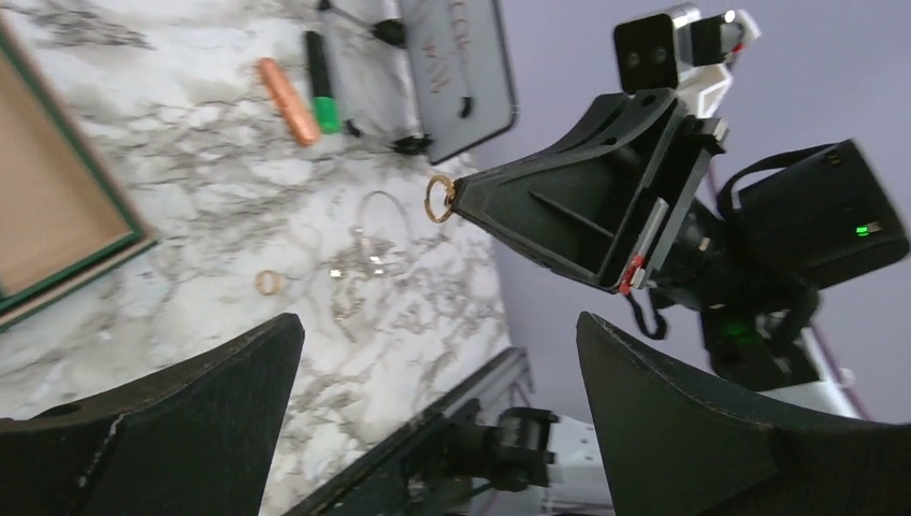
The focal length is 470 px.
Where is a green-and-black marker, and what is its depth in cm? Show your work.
Pixel: (320, 85)
Edge pixels: (308, 31), (330, 134)
Span in the image = sqrt((330 - 308)**2 + (134 - 31)**2) = 105 px
Physical span ~ 11.1 cm
Depth = focal length * physical span / span in the image = 470 * 11.1 / 105 = 49.7 cm
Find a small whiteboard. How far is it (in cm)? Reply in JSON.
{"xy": [453, 27], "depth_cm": 51.0}
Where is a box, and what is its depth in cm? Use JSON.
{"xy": [74, 230], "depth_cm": 24.7}
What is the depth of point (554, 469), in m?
0.51
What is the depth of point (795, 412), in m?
0.07
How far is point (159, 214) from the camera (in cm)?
32.7
